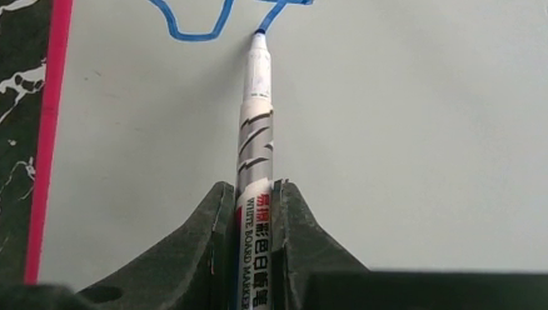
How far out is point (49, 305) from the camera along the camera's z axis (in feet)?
0.118

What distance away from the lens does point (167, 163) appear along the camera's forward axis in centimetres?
22.8

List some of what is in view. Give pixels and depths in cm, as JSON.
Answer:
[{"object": "whiteboard", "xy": [503, 100], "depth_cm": 21.0}]

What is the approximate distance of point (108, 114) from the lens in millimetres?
211

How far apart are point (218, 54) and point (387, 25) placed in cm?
6.1

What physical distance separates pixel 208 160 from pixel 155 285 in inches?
5.88

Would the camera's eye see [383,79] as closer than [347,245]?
Yes

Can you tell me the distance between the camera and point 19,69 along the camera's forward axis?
333 millimetres

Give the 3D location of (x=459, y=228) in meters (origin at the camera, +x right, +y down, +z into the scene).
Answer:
(0.089, 0.035, 0.260)

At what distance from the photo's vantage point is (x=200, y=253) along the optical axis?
95 mm

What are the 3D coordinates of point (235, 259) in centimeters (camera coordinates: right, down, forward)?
(-0.9, 2.4, 12.5)

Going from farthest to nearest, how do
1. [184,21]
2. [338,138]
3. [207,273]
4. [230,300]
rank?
[338,138] → [184,21] → [230,300] → [207,273]

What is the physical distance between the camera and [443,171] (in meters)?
0.235

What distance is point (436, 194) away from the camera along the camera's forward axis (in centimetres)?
24.5

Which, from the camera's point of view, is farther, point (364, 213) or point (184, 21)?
point (364, 213)

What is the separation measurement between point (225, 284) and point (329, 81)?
4.53 inches

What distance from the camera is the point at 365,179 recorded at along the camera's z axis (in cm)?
23.7

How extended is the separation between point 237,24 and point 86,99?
66 mm
